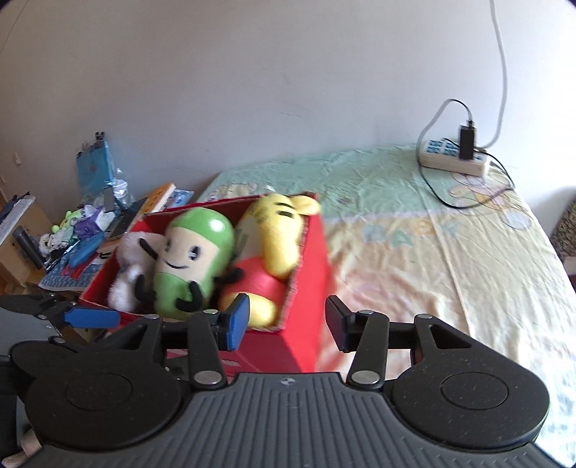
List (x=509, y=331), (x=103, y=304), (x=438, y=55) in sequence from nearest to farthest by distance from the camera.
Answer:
(x=509, y=331), (x=103, y=304), (x=438, y=55)

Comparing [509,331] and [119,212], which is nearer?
[509,331]

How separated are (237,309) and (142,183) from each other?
0.956 m

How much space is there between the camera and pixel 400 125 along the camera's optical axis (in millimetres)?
612

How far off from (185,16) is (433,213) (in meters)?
0.762

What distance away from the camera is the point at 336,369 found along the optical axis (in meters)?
0.273

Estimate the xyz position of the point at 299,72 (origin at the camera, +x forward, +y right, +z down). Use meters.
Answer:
(0.577, 0.024, -0.405)

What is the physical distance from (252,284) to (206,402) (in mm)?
184

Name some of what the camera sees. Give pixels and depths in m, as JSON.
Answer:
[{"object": "bed", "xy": [425, 252], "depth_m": 0.366}, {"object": "power strip", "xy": [453, 162], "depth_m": 0.488}]

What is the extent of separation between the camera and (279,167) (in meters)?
0.713

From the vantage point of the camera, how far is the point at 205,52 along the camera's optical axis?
56.3 centimetres

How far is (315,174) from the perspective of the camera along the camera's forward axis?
2.082 feet

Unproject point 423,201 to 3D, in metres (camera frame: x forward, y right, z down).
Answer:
(0.457, 0.250, -0.066)

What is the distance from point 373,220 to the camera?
0.453 metres

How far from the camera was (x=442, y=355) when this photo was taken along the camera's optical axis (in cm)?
6.0

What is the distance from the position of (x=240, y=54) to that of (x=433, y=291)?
2.196 feet

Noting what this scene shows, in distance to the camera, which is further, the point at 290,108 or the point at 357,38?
the point at 290,108

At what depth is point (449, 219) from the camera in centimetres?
40.2
